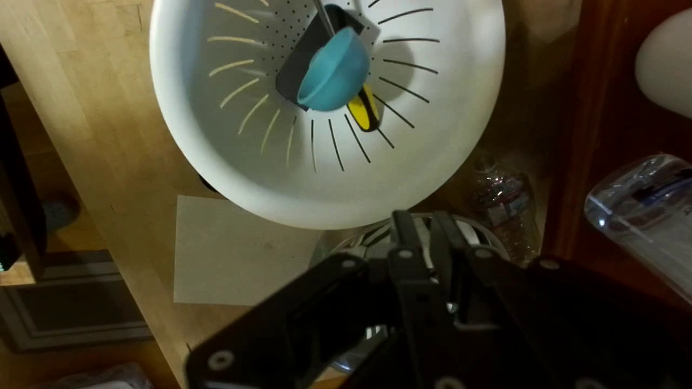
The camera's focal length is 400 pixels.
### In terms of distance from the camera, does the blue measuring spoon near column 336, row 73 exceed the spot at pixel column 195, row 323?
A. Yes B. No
B.

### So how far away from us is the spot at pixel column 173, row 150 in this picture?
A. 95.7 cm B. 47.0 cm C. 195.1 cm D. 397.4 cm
B.

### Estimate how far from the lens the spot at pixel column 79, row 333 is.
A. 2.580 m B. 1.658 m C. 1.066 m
B.

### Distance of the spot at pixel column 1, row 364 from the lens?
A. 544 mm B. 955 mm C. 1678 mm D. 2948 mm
C.

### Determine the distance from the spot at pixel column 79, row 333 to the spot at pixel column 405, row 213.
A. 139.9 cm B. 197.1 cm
B.

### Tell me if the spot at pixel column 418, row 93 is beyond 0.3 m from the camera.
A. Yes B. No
A.

